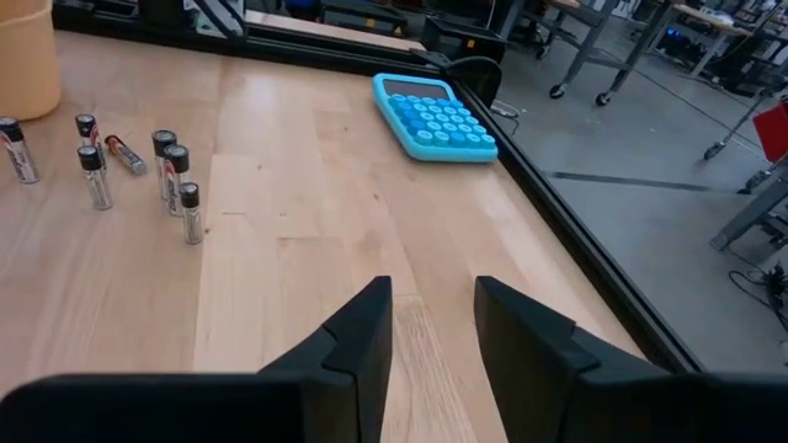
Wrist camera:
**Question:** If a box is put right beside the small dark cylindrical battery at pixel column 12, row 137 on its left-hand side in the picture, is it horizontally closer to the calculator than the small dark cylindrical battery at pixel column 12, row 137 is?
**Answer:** No

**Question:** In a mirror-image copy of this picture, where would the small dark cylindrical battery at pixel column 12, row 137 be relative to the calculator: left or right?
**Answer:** Right

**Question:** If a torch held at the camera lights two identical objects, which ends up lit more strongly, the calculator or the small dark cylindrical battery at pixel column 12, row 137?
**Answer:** The small dark cylindrical battery

